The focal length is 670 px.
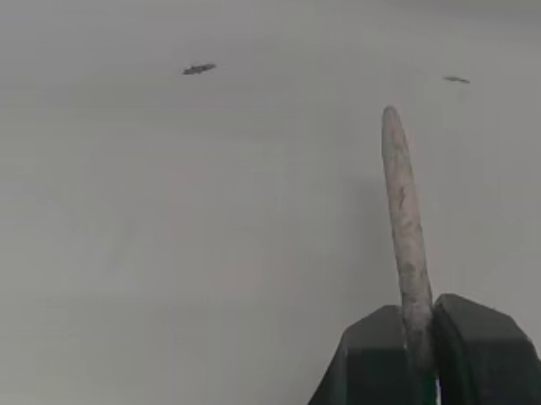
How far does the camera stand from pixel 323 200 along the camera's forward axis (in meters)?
0.133

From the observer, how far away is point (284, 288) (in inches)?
4.85

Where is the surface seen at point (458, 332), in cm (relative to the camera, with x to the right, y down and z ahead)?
(2.3, 1.6, 7.8)

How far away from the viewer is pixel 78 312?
12.7 cm

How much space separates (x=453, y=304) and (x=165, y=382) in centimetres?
5.4

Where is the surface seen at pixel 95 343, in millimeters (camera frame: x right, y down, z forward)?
(-31, 25, 122)

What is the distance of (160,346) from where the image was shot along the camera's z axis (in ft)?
0.394

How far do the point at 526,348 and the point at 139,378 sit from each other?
7.0 centimetres

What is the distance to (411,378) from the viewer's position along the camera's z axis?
7.0 centimetres

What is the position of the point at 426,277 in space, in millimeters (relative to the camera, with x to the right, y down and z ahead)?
(26, 12, 107)

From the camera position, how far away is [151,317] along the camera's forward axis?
0.124 metres

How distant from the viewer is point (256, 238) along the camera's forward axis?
131mm

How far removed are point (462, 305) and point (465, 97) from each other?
0.070 metres

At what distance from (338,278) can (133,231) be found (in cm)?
4.2

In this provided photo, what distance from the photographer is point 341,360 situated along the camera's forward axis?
0.247ft

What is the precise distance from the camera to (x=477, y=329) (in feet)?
0.255
